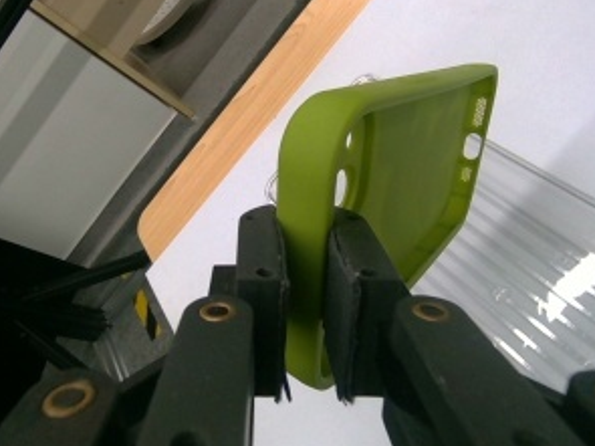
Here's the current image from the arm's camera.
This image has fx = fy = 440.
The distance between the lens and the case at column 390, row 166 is 6 in.
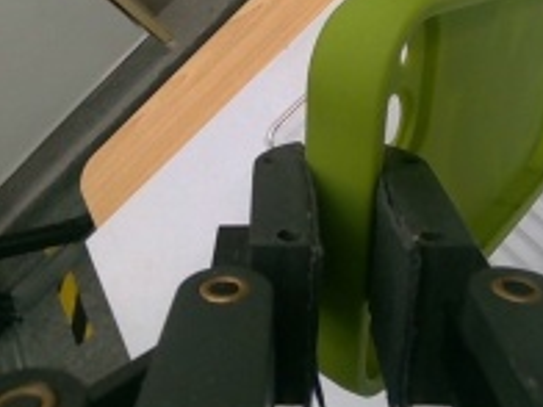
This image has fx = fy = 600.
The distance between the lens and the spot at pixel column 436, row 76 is 5 in.
